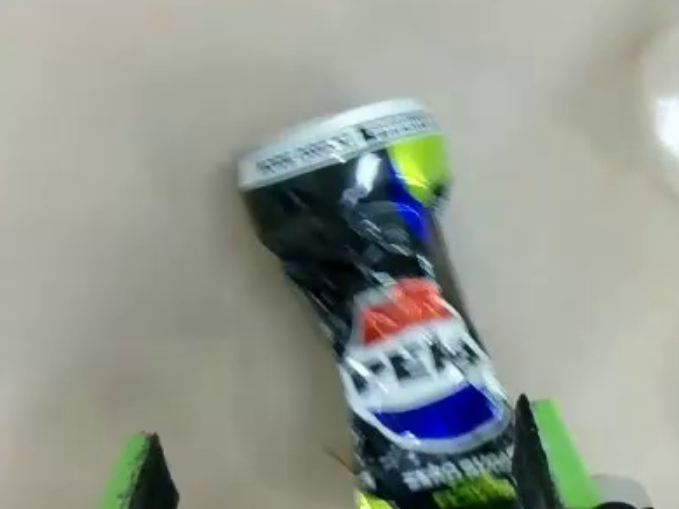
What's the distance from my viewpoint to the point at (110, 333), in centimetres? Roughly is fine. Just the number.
19
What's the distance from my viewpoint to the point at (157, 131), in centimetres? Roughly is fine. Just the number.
19
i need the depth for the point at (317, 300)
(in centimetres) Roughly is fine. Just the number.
17
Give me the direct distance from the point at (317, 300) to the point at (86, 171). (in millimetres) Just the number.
84
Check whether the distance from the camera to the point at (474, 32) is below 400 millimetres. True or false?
True.
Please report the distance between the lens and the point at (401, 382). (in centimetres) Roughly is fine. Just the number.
16
